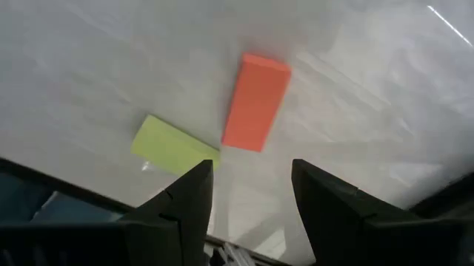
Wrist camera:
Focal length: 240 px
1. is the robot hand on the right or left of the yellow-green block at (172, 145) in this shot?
right
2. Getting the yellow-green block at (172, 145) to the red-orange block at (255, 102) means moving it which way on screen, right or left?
right
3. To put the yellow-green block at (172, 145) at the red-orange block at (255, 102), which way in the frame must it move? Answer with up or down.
up
